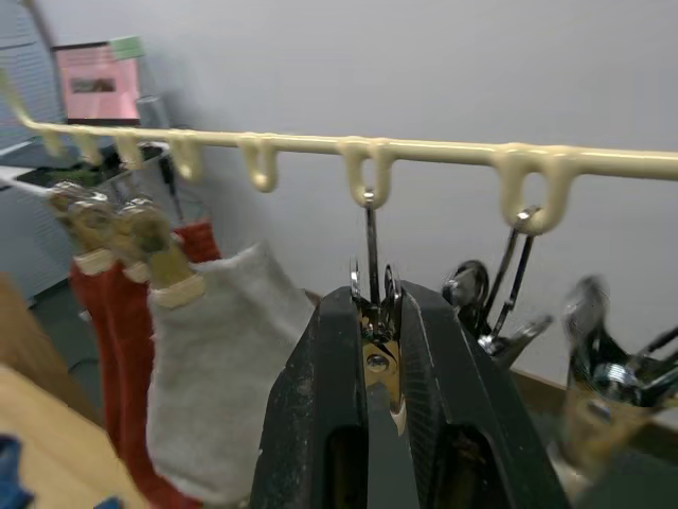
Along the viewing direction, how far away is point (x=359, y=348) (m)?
0.073 metres
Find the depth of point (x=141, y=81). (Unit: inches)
41.5 inches
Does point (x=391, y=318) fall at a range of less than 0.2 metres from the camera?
yes
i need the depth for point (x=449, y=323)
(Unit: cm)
7.9 centimetres
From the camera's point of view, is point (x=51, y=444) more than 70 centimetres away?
no
